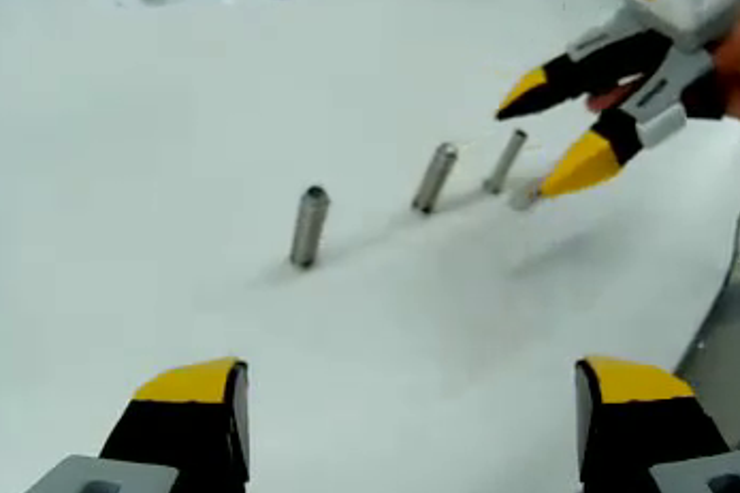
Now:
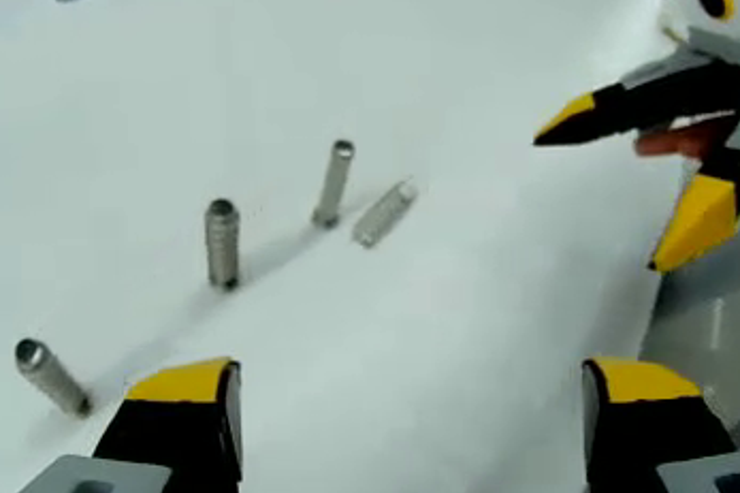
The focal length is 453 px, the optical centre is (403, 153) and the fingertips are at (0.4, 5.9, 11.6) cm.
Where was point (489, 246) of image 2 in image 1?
[562, 247]
